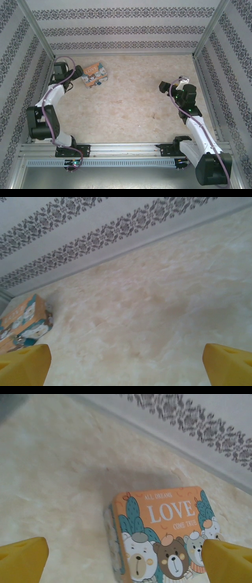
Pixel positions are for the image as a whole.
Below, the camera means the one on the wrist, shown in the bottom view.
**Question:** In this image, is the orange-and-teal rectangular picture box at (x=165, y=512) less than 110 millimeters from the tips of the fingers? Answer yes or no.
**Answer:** No

